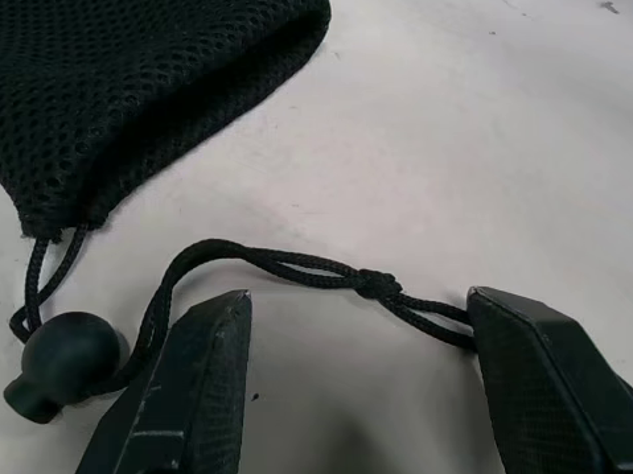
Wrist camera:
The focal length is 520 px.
What's the distance to the spot at pixel (522,275) from the camera position? No need to be exact.
Answer:
Along the camera's viewing axis, the spot at pixel (522,275) is 113 mm out.
How far away does the round black toggle at pixel (60,363) sit from the point where this was shot? No need to be exact.
Answer:
The distance from the camera to the round black toggle at pixel (60,363) comes out to 87 mm.
how far is the spot at pixel (522,275) from the round black toggle at pixel (60,363) in real life
No need to be exact.
Answer:
The vector from the round black toggle at pixel (60,363) to the spot at pixel (522,275) has a length of 93 mm.
